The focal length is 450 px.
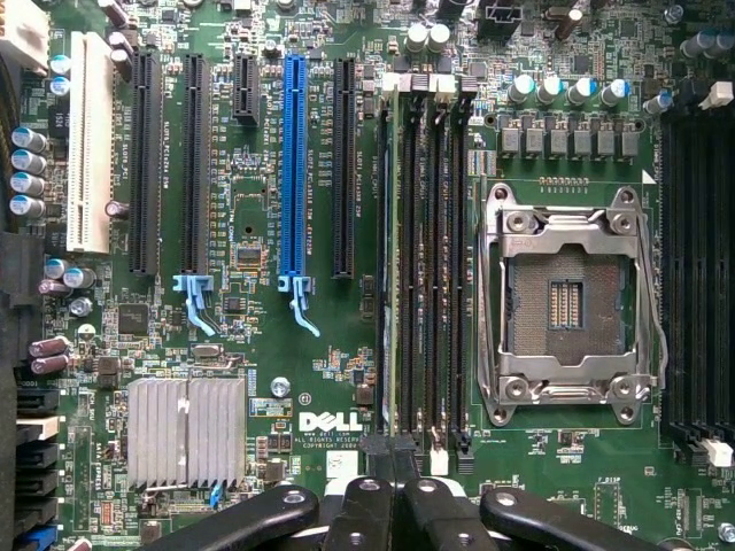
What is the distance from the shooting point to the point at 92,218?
176 mm

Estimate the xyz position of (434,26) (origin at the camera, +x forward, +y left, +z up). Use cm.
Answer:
(18.5, -2.8, 10.5)

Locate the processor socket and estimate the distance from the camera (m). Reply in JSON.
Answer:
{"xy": [572, 304], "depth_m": 0.193}

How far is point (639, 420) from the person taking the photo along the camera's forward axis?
7.69 inches

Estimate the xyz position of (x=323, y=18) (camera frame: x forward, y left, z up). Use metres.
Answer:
(0.193, 0.019, 0.113)

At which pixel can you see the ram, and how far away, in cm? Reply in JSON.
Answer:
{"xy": [394, 265], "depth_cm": 18.5}

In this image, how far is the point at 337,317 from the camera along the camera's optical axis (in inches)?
7.52

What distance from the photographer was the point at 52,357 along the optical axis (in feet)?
0.590

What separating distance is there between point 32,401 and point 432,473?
0.162 m

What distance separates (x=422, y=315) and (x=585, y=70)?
129 millimetres

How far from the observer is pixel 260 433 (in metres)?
0.189

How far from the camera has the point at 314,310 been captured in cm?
19.1

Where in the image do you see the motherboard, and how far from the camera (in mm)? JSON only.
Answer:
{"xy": [287, 403], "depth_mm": 189}

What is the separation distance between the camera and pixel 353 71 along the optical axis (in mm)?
185

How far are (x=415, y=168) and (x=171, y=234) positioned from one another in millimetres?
106

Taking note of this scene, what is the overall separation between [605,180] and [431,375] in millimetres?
114

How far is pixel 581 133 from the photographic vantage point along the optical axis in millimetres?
191
